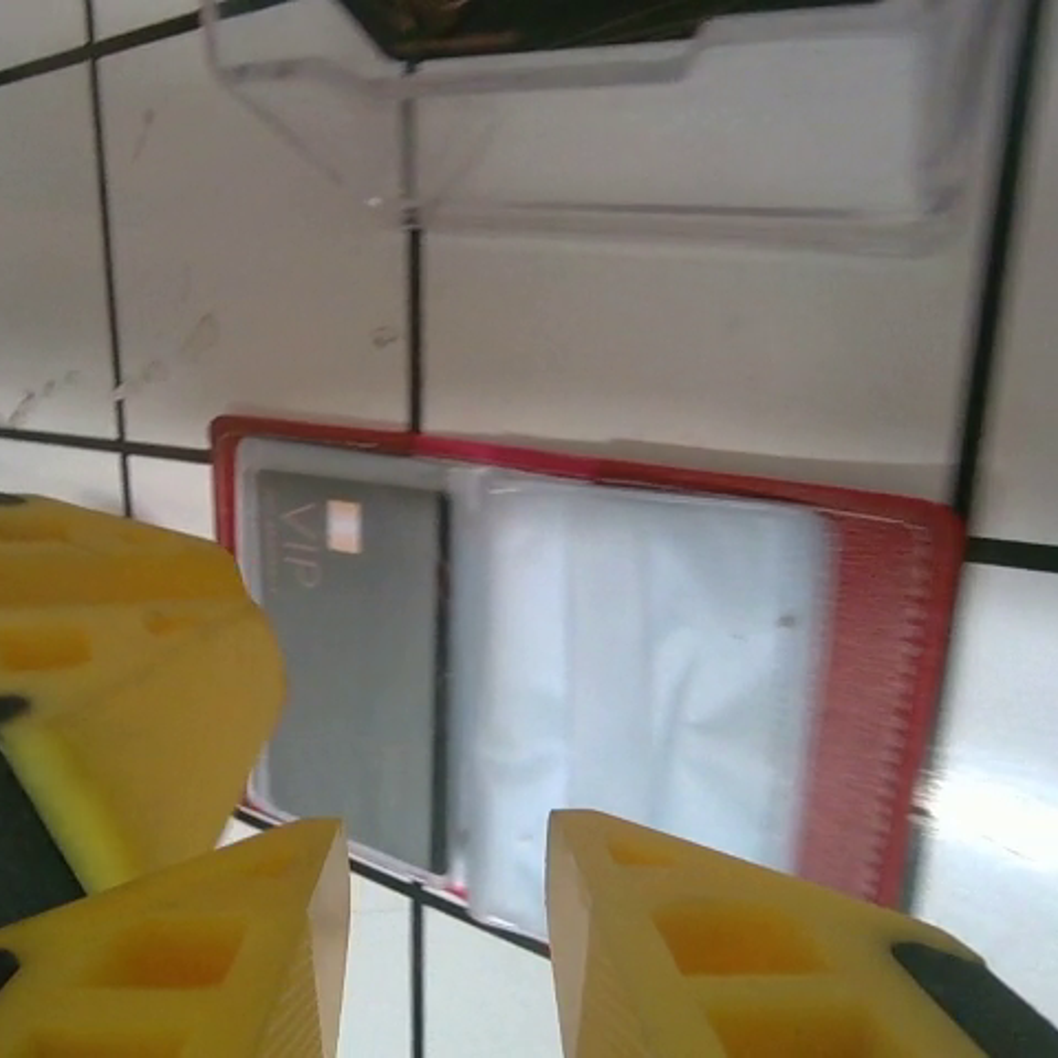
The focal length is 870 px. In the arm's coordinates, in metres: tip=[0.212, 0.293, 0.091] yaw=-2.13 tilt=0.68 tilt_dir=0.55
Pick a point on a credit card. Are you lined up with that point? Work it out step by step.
Credit card: at (351, 662)
Going straight down, the gripper lands at: (702, 662)
Offset right in the image ~ -0.079 m
Offset up in the image ~ -0.013 m
Image right, in the arm's axes = (cos(yaw), sin(yaw)) = (cos(-2.13), sin(-2.13)) = (-0.531, -0.848)
Image up, in the arm's axes = (-sin(yaw), cos(yaw)) = (0.848, -0.531)
Move = offset right * image right + offset up * image up = -0.079 * (-0.531, -0.848) + (-0.013) * (0.848, -0.531) = (0.031, 0.074) m
New position = tip + move = (0.212, 0.293) + (0.031, 0.074) = (0.243, 0.367) m
Length of the move = sqrt(0.031**2 + 0.074**2) = 0.080 m
Lined up (within 0.02 m)? 0.080 >= 0.02, so no
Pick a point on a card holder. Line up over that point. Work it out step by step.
Card holder: at (880, 662)
Going straight down, the gripper lands at: (702, 662)
Offset right in the image ~ 0.029 m
Offset up in the image ~ 0.005 m
Image right, in the arm's axes = (cos(yaw), sin(yaw)) = (cos(-2.13), sin(-2.13)) = (-0.531, -0.848)
Image up, in the arm's axes = (-sin(yaw), cos(yaw)) = (0.848, -0.531)
Move = offset right * image right + offset up * image up = 0.029 * (-0.531, -0.848) + 0.005 * (0.848, -0.531) = (-0.011, -0.027) m
New position = tip + move = (0.212, 0.293) + (-0.011, -0.027) = (0.201, 0.266) m
Length of the move = sqrt((-0.011)**2 + (-0.027)**2) = 0.029 m
Lined up before the move (within 0.02 m)? 0.029 >= 0.02, so no
